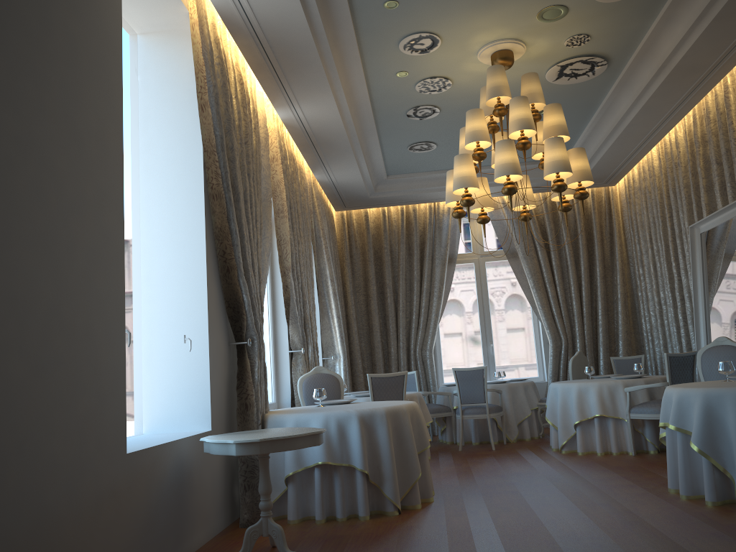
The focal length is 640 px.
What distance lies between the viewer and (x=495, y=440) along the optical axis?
9.08m

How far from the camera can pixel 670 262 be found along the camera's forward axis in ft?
30.6

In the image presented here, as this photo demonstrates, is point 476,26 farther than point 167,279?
Yes

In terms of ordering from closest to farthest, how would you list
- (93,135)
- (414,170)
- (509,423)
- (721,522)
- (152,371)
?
1. (93,135)
2. (721,522)
3. (152,371)
4. (509,423)
5. (414,170)

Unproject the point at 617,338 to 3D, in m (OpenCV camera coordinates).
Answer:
(4.28, 1.08, 10.96)

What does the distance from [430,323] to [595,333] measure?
2.86 meters

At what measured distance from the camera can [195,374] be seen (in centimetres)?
489

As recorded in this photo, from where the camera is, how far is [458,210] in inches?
256

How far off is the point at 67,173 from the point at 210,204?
2.11 m

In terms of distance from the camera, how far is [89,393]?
10.3 ft

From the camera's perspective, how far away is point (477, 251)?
11672 mm

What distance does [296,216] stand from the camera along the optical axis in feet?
26.0

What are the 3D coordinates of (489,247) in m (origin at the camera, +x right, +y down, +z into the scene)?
(3.44, -0.81, 18.11)

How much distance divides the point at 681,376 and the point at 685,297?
2.25 metres

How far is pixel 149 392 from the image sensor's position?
16.1ft

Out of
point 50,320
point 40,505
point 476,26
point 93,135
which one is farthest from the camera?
point 476,26

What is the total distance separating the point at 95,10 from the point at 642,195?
881 centimetres

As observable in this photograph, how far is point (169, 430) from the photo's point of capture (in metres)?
4.85

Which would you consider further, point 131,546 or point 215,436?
point 215,436

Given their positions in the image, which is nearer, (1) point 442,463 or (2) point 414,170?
(1) point 442,463

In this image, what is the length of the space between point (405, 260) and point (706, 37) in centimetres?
615

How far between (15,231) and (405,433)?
3477 millimetres

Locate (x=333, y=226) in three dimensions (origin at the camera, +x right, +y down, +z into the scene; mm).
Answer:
(-600, -847, 10967)
